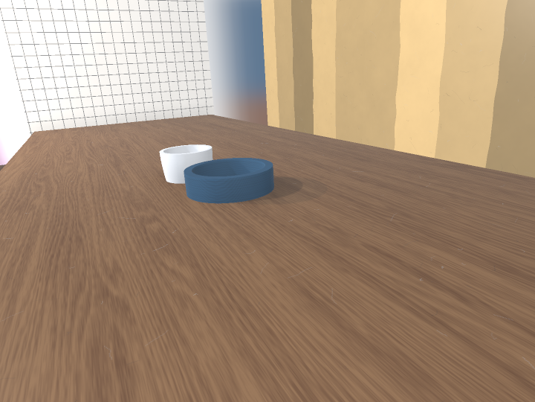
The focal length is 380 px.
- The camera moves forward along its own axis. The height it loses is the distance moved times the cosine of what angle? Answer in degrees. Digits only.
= 72
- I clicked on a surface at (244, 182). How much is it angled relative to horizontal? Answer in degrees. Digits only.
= 90
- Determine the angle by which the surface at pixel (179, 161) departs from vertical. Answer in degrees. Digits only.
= 3
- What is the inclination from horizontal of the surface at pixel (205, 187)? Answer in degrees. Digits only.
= 90
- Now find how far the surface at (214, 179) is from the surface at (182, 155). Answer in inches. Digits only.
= 3.5
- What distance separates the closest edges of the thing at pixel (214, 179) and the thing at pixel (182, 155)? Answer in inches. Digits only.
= 0.3
